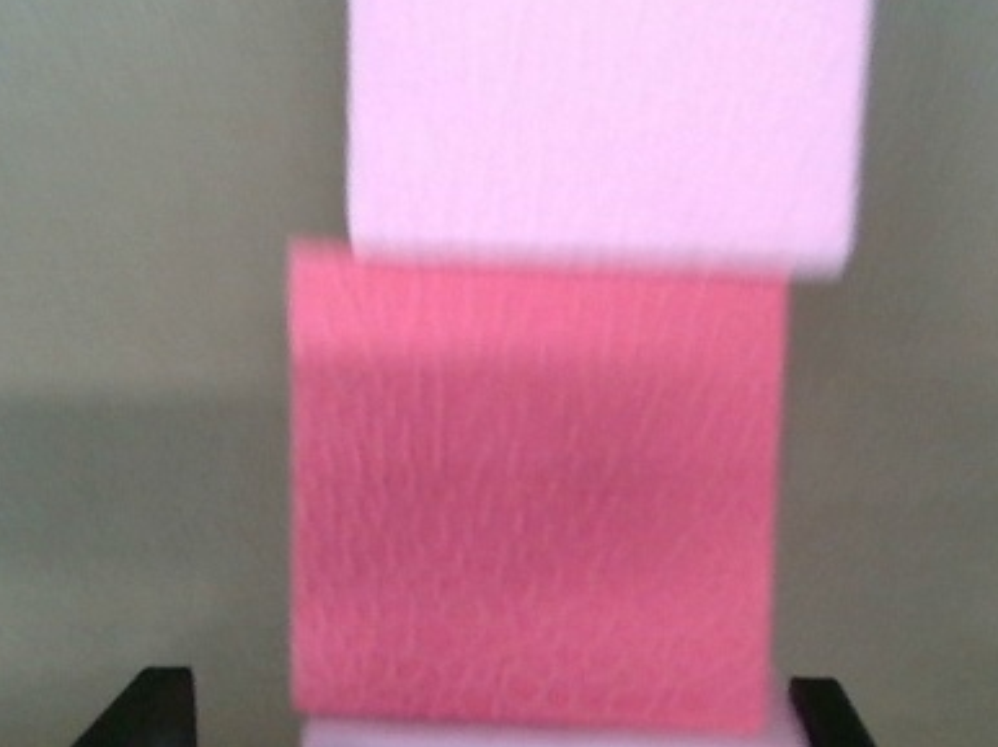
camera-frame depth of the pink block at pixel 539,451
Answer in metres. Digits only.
0.124
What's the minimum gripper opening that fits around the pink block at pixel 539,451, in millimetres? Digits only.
60
